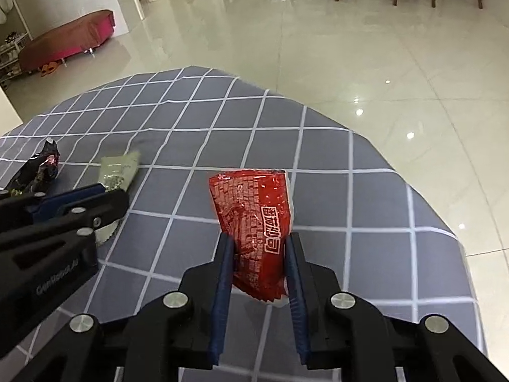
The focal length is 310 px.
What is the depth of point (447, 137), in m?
1.085
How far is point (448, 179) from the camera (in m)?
0.954
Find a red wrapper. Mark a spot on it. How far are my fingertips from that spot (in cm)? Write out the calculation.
Where the fingertips would meet: at (262, 252), depth ≈ 12.9 cm
Red wrapper: at (253, 207), depth ≈ 13.1 cm
Forward = object depth - fingertip depth = 13.1 - 12.9 = 0.2 cm
Right of the fingertips ≈ -0.4 cm
Down from the fingertips ≈ -1.9 cm
Straight-line distance = √(forward² + right² + down²) = √(0.2² + (-0.4)² + (-1.9)²) = 2.0 cm
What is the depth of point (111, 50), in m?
2.476
